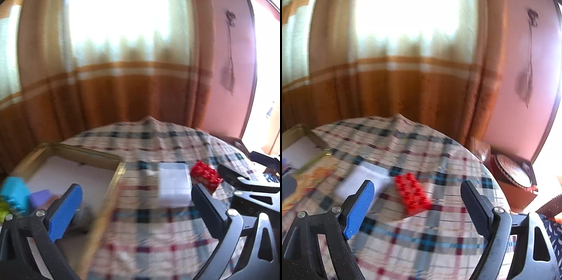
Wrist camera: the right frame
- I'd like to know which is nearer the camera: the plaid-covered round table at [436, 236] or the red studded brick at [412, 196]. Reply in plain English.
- The plaid-covered round table sits closer.
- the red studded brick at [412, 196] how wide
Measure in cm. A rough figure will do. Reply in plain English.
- Around 4 centimeters across.
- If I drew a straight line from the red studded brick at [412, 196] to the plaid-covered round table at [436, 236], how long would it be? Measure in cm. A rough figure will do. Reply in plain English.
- Approximately 6 centimeters.
